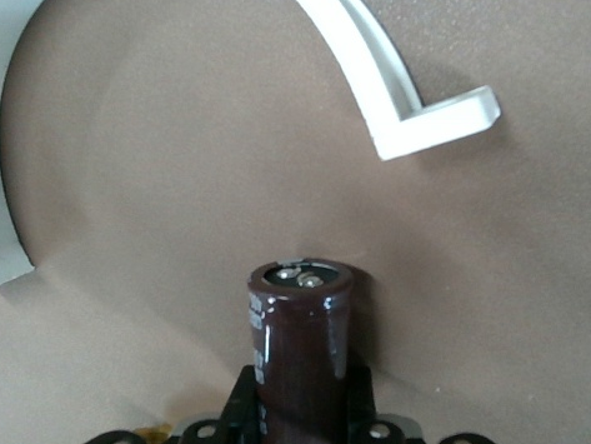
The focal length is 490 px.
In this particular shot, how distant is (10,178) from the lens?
0.608 feet

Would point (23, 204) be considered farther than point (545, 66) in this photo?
Yes

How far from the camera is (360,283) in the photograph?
14.8 centimetres

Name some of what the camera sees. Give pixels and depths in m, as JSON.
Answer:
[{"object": "upright dark-brown cylindrical capacitor", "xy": [299, 364], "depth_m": 0.130}]

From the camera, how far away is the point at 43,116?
0.566 feet

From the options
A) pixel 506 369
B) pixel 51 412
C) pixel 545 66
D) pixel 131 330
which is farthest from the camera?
pixel 51 412

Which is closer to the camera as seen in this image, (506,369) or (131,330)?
(506,369)

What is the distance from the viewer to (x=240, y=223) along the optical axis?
15.7 centimetres

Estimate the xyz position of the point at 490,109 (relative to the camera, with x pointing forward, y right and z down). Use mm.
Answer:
(106, 44, -25)

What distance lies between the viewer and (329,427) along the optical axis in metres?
0.137

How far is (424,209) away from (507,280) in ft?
0.102

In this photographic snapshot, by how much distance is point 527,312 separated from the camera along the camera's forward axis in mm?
132

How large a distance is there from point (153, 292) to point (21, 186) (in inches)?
2.46

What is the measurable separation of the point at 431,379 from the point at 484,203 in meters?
0.059

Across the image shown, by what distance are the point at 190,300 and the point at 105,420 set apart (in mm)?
76

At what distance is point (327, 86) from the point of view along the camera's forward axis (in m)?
0.135

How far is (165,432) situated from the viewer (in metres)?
0.192

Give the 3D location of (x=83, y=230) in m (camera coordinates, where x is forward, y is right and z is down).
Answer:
(0.180, -0.076, 0.003)
